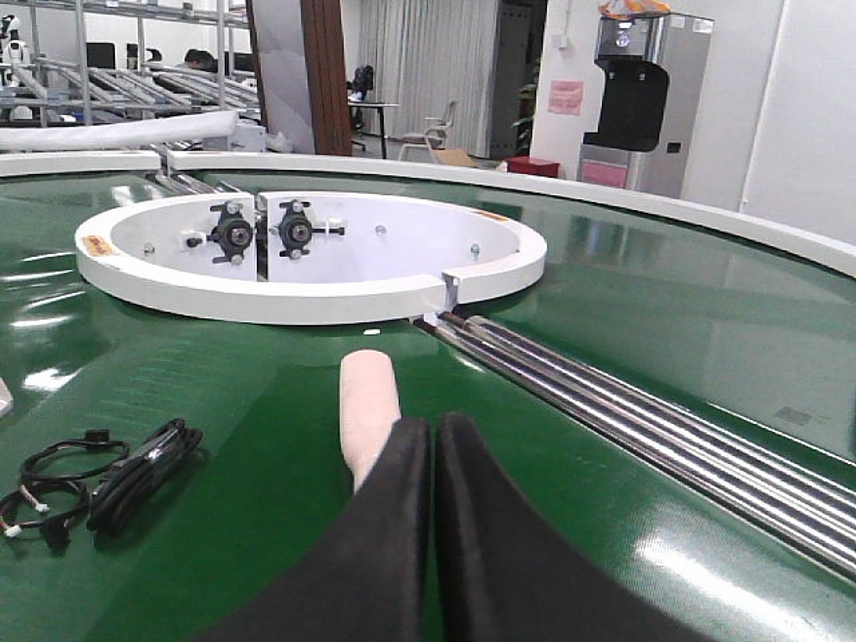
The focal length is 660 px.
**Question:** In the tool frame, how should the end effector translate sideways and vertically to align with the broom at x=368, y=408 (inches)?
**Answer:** 1.4 inches left, 5.5 inches down

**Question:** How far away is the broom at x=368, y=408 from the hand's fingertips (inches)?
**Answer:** 11.6 inches

